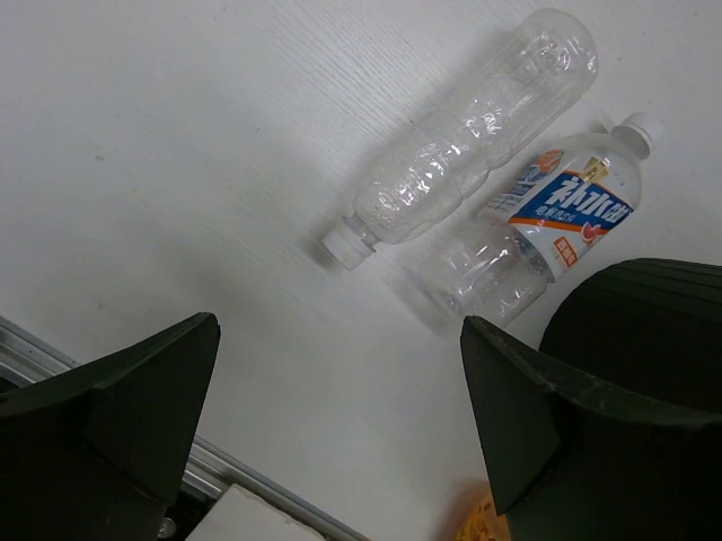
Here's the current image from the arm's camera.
Which way should the wrist shift in the image, right or left, to go from hovering above the metal strip at (28, 361) to hovering above the plain bottle at (543, 70)?
Answer:
right
To move the metal strip at (28, 361) off the picture by the shortest route, should it be slid right or left?
Answer:
left
